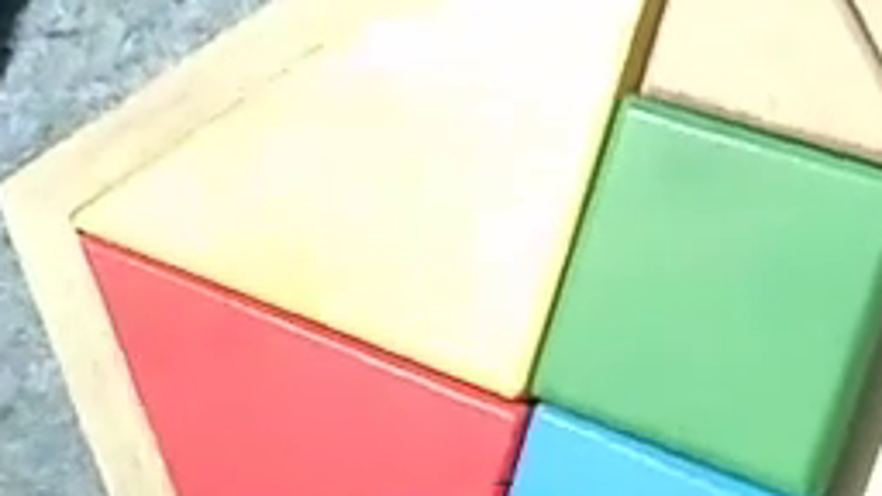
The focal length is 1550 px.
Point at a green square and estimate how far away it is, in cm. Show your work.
Location: (725, 294)
Edges: (664, 450), (783, 138)
Span in the image = √((783 − 664)² + (450 − 138)²) = 334 px
True span ≈ 3.7 cm
Distance = focal length × true span / span in the image = 1550 × 3.7 / 334 = 17.2 cm
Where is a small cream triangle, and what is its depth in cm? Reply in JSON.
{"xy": [770, 12], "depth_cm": 17.0}
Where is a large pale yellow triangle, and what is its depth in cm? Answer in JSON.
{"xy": [415, 180], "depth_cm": 18.5}
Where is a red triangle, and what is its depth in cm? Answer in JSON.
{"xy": [280, 442], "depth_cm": 19.1}
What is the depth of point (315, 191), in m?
0.190
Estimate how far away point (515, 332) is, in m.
0.179
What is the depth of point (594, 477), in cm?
17.6
